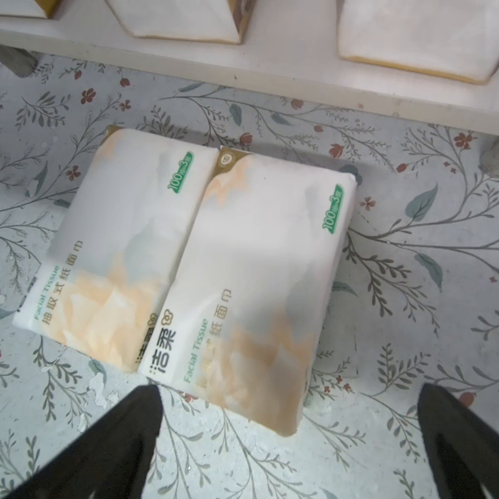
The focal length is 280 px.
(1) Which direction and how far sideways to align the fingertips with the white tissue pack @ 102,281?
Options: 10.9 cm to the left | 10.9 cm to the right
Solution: 10.9 cm to the left
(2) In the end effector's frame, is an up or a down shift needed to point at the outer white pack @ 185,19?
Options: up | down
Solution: up
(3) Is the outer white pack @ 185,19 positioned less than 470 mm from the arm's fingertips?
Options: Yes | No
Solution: Yes
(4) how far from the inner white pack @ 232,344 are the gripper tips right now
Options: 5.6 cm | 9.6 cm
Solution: 5.6 cm
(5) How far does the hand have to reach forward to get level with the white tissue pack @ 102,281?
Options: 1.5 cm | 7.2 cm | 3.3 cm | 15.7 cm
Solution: 7.2 cm
